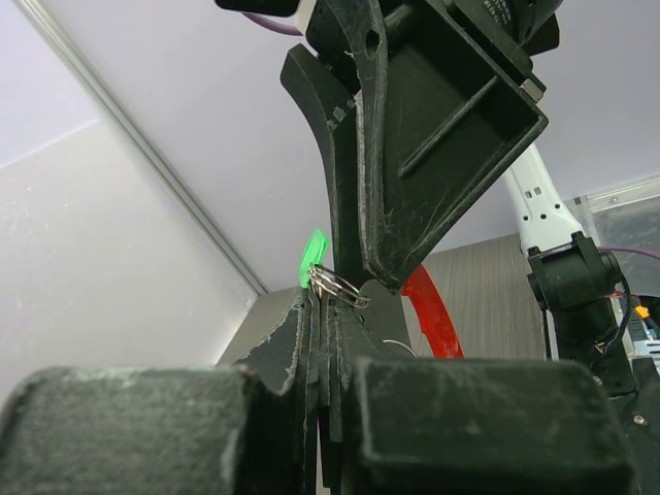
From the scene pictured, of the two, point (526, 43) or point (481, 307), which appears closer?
point (526, 43)

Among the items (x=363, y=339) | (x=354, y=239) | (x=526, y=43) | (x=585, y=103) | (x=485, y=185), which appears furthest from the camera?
(x=585, y=103)

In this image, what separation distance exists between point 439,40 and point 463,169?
0.05 meters

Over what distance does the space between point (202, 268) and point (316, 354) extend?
97.0 cm

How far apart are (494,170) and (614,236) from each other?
0.61m

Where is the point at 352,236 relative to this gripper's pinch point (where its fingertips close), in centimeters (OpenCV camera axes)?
(1.2, -2.3, 1.2)

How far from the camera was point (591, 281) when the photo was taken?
42.7 centimetres

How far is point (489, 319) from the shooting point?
0.62 m

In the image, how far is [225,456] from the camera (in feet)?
0.10

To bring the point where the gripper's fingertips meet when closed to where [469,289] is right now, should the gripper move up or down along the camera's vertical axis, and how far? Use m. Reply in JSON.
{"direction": "down", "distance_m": 0.050}

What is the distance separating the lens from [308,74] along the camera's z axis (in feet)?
0.59

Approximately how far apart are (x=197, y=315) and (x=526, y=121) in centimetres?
93.1

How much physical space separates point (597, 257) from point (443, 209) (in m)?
0.38

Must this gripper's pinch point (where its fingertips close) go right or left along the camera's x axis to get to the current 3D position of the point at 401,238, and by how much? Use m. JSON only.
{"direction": "right", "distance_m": 0.026}

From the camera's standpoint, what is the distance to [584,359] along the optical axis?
0.48 metres

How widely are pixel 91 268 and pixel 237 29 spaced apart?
530 millimetres

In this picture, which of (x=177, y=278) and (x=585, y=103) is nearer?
(x=585, y=103)

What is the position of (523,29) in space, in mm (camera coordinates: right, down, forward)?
(86, -98, 179)

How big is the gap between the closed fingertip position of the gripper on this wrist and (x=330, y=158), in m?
0.06

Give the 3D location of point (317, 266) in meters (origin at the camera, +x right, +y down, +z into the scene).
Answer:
(-0.005, 0.006, 0.145)

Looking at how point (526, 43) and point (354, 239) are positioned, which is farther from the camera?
point (526, 43)

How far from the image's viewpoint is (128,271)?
2.774 feet

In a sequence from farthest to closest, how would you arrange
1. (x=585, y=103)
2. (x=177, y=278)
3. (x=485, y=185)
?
(x=177, y=278) → (x=585, y=103) → (x=485, y=185)

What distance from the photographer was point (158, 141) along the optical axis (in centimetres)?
92.5

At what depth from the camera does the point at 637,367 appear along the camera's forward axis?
44.7 cm

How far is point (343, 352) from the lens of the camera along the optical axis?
86mm

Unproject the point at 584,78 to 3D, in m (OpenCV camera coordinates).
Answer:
(0.390, -0.263, 0.616)
